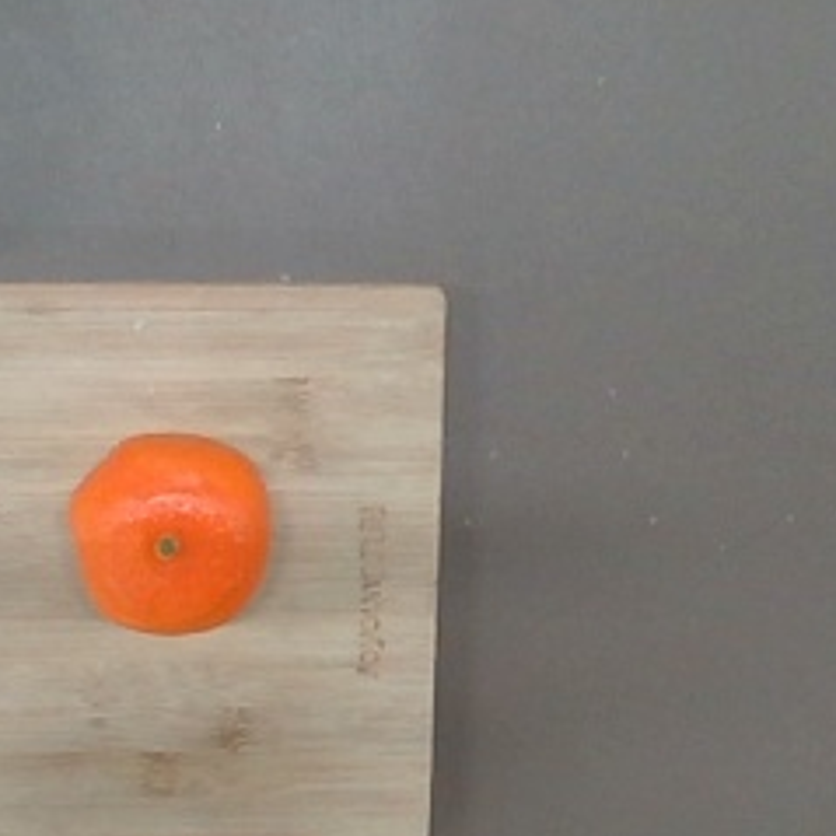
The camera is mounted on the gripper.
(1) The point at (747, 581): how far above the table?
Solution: Its height is 0.0 inches.
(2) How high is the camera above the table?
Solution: It's 20.7 inches up.
